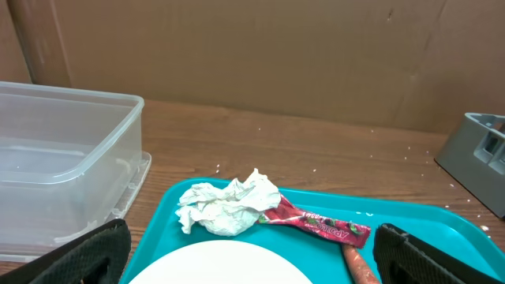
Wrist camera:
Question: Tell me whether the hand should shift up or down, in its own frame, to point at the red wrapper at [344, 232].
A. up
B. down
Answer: B.

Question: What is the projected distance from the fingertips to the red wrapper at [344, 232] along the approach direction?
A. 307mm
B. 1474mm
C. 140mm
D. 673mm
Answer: C.

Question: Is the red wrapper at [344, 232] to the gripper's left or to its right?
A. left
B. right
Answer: B.

